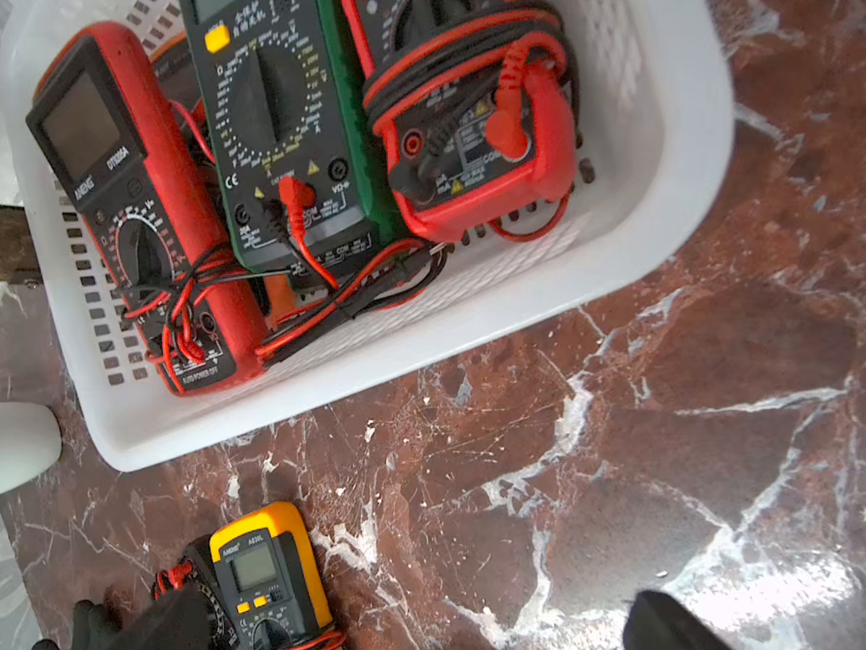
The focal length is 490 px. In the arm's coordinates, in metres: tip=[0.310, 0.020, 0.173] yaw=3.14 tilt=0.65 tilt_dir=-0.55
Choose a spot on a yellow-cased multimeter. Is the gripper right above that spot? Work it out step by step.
Yellow-cased multimeter: pixel (262, 548)
Spot straight below the gripper: (606, 402)
Offset right in the image ~ -0.217 m
Offset up in the image ~ -0.126 m
Image right, in the arm's axes = (cos(yaw), sin(yaw)) = (cos(3.14), sin(3.14)) = (-1.000, 0.002)
Image up, in the arm's axes = (-sin(yaw), cos(yaw)) = (-0.002, -1.000)
Move = offset right * image right + offset up * image up = -0.217 * (-1.000, 0.002) + (-0.126) * (-0.002, -1.000) = (0.217, 0.126) m
Goal = tip + move = (0.310, 0.020) + (0.217, 0.126) = (0.527, 0.146) m
Length of the move = sqrt(0.217**2 + 0.126**2) = 0.251 m
Lined up (within 0.02 m)? 0.251 >= 0.02, so no
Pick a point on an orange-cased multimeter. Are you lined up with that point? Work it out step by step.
Orange-cased multimeter: pixel (464, 52)
Spot straight below the gripper: (606, 402)
Offset right in the image ~ -0.043 m
Offset up in the image ~ 0.134 m
Image right, in the arm's axes = (cos(yaw), sin(yaw)) = (cos(3.14), sin(3.14)) = (-1.000, 0.002)
Image up, in the arm's axes = (-sin(yaw), cos(yaw)) = (-0.002, -1.000)
Move = offset right * image right + offset up * image up = -0.043 * (-1.000, 0.002) + 0.134 * (-0.002, -1.000) = (0.043, -0.134) m
Goal = tip + move = (0.310, 0.020) + (0.043, -0.134) = (0.353, -0.114) m
Length of the move = sqrt(0.043**2 + (-0.134)**2) = 0.141 m
Lined up (within 0.02 m)? 0.141 >= 0.02, so no
